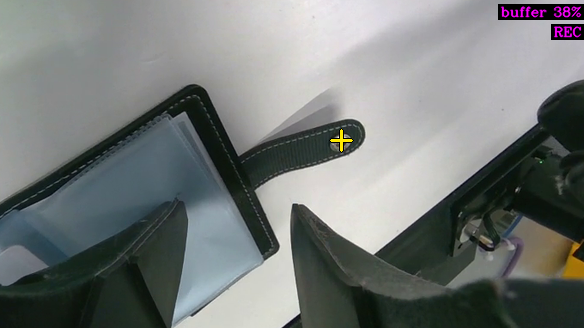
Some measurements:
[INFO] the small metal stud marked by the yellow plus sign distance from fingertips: 6.9cm.
